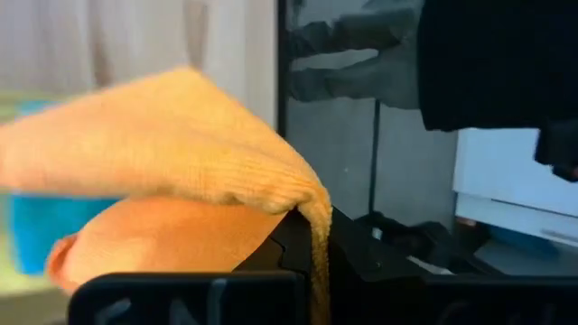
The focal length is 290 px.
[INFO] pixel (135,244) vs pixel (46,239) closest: pixel (135,244)
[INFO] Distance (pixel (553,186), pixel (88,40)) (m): 2.6
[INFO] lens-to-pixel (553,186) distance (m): 2.0
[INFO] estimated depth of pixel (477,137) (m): 2.3
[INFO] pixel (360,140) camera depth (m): 1.8
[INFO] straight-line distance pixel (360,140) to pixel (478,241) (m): 1.5
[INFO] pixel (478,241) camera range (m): 2.4
